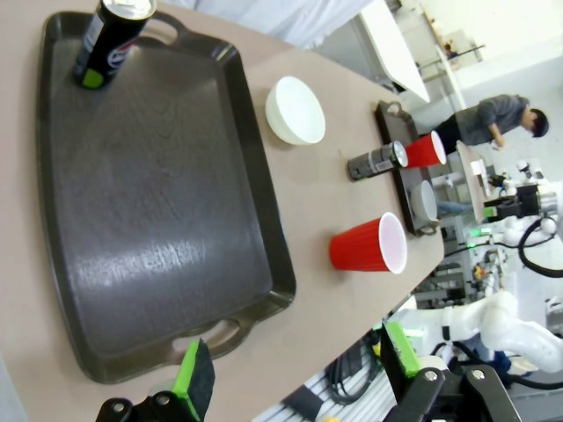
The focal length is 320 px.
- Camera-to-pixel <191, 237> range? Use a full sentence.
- The camera depth at pixel <191, 237> is 0.360 meters.
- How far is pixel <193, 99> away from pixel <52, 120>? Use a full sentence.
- distance from pixel <193, 99> to pixel <52, 120> is roughly 0.188 meters
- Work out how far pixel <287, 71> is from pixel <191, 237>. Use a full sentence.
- Going straight from pixel <287, 71> to pixel <191, 237> covers 0.357 meters.
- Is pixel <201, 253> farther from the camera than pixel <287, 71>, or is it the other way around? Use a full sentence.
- Measured from the camera, the farther of pixel <201, 253> and pixel <287, 71> is pixel <287, 71>.
